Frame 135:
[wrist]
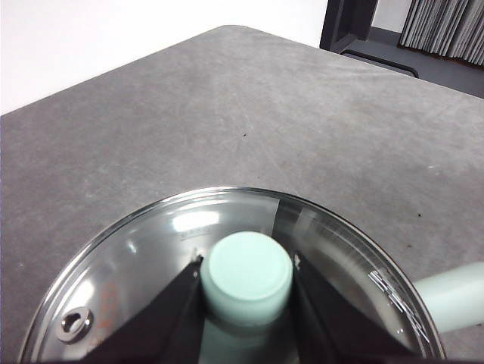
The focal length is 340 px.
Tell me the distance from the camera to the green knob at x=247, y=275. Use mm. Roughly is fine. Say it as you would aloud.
one hundred nine millimetres
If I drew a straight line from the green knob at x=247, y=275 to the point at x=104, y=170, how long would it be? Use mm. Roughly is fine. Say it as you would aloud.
three hundred forty-five millimetres
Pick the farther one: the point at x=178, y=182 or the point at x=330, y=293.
the point at x=178, y=182
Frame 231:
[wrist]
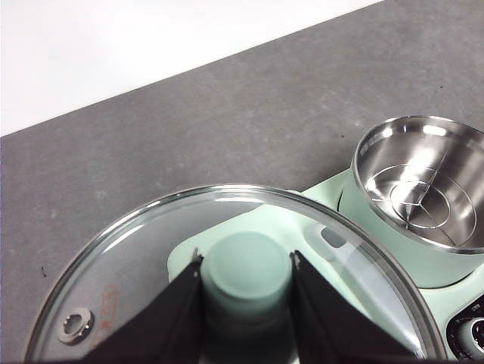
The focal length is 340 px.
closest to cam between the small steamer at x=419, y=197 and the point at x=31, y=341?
the point at x=31, y=341
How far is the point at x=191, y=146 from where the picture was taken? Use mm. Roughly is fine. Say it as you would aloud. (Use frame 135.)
four hundred fifty-seven millimetres
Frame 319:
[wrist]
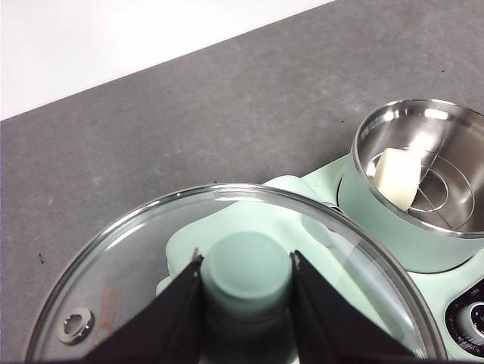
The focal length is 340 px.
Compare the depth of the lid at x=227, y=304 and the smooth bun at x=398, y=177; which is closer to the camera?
the lid
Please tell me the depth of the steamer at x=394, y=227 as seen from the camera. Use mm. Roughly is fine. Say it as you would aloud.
two hundred ninety-seven millimetres
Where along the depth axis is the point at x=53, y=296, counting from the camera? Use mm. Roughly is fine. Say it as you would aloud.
one hundred forty-one millimetres
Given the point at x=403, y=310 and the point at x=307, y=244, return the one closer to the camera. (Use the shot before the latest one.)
the point at x=403, y=310
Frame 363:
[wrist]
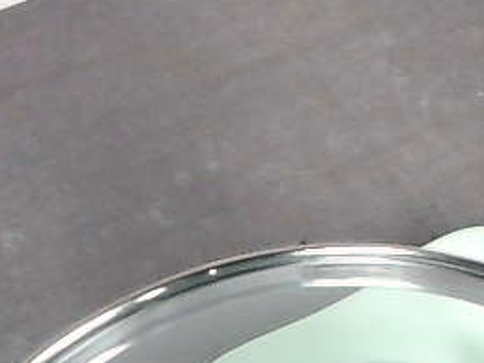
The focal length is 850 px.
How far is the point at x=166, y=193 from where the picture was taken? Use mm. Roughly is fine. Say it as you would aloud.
five hundred sixteen millimetres
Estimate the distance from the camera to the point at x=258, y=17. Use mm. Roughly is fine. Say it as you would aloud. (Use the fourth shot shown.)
six hundred five millimetres
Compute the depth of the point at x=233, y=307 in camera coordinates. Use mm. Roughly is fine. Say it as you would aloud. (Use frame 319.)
one hundred three millimetres
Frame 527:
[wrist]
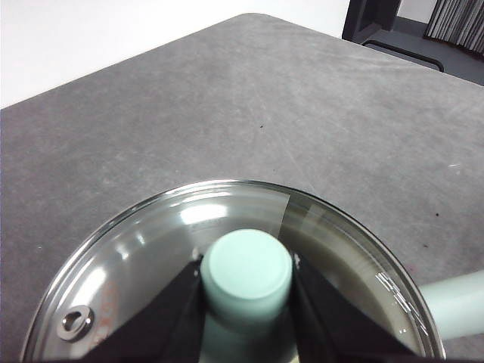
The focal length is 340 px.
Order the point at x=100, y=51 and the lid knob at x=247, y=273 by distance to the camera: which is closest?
the lid knob at x=247, y=273
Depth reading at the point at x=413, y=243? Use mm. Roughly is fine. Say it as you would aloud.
three hundred fifty-two millimetres
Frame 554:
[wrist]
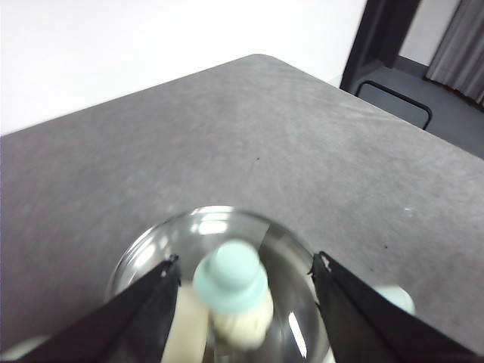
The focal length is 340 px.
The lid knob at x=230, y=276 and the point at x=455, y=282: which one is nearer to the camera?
the lid knob at x=230, y=276
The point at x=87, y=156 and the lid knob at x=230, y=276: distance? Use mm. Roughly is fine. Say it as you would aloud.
four hundred four millimetres
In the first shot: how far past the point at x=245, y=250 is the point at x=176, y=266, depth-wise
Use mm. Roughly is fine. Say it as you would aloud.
fifty-four millimetres
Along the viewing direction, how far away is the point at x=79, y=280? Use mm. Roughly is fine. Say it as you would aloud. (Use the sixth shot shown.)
three hundred eighty millimetres
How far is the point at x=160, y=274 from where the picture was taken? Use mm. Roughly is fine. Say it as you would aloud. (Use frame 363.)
four hundred eighty millimetres
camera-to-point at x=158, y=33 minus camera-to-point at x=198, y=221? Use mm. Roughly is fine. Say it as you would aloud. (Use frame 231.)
four hundred one millimetres
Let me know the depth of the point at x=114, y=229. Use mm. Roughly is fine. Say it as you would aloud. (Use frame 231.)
one hundred sixty-seven millimetres
